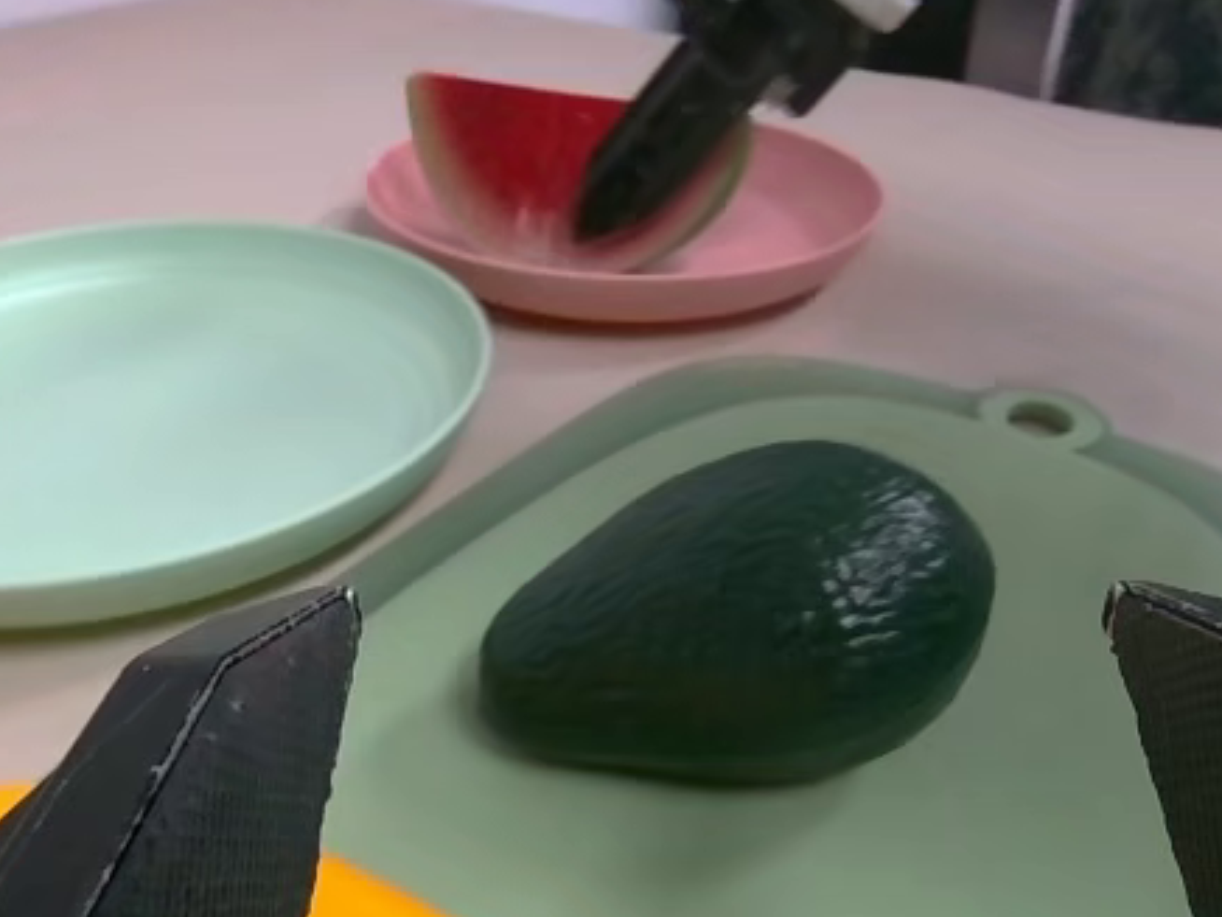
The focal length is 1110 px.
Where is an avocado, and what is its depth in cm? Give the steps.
Location: (777, 618)
Edges: (500, 612), (987, 612)
Size in pixels = 987 - 500 = 487 px
Actual size: about 8.3 cm
Distance = focal length * actual size / size in pixels = 1110 * 8.3 / 487 = 18.9 cm
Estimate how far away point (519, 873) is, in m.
0.180
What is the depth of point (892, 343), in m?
0.343
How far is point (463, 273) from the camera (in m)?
0.350
